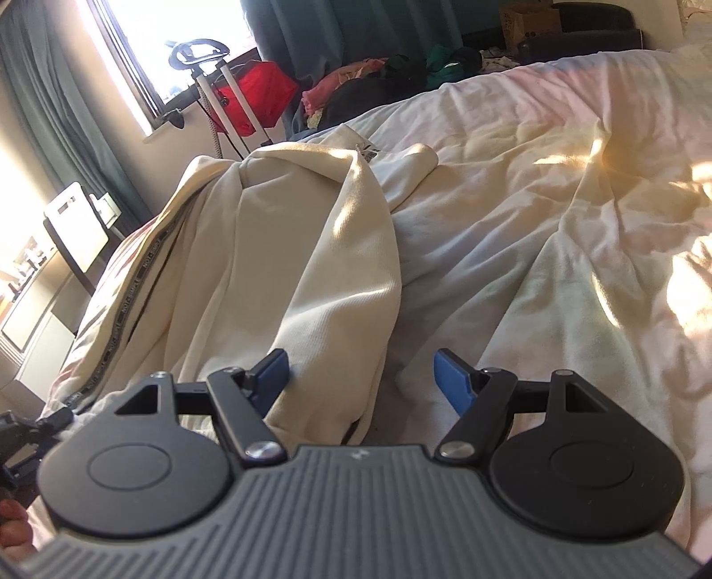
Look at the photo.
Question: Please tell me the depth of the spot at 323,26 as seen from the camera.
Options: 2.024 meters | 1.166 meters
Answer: 1.166 meters

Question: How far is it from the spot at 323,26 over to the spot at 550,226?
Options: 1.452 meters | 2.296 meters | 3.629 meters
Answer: 1.452 meters

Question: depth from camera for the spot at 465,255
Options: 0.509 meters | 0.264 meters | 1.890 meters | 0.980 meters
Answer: 0.264 meters

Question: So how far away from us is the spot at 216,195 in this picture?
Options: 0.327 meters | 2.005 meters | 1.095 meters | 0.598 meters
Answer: 0.327 meters

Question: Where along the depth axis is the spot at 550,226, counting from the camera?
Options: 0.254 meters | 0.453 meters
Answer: 0.254 meters

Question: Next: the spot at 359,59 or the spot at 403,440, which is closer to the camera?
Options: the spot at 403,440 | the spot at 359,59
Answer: the spot at 403,440

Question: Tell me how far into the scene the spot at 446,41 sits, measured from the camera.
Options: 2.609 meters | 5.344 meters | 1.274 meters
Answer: 1.274 meters

